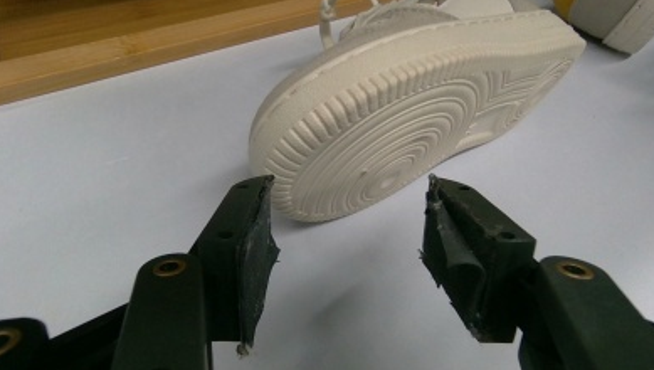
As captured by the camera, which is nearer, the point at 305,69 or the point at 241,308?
the point at 241,308

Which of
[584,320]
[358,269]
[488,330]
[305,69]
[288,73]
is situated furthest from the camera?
[288,73]

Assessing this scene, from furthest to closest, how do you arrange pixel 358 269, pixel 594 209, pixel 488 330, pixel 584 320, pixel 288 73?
pixel 288 73 > pixel 594 209 > pixel 358 269 > pixel 488 330 > pixel 584 320

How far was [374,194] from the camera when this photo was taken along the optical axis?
6.01 inches

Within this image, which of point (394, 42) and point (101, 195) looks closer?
point (394, 42)

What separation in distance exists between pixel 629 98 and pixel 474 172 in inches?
5.38

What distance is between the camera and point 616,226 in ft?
0.56

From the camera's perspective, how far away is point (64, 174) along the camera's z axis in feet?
0.51

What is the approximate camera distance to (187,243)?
142 millimetres

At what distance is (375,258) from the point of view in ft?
0.48

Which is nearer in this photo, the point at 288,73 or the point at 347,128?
the point at 347,128

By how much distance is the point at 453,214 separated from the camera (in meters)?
0.09

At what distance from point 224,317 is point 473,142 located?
150 millimetres

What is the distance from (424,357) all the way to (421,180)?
0.257ft

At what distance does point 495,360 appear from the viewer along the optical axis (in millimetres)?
129

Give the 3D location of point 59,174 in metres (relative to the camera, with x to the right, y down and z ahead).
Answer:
(-0.115, -0.005, 0.154)

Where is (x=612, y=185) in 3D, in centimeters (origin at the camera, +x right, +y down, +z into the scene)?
(14.4, 0.0, 18.6)

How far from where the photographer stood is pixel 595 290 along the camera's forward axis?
0.06 m

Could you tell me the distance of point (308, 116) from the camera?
0.10 m

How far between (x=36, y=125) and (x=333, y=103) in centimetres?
15.3

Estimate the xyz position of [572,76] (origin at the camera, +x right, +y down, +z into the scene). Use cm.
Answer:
(15.9, -7.1, 24.0)

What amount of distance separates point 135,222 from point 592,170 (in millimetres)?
221

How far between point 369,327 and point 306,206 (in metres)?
0.05
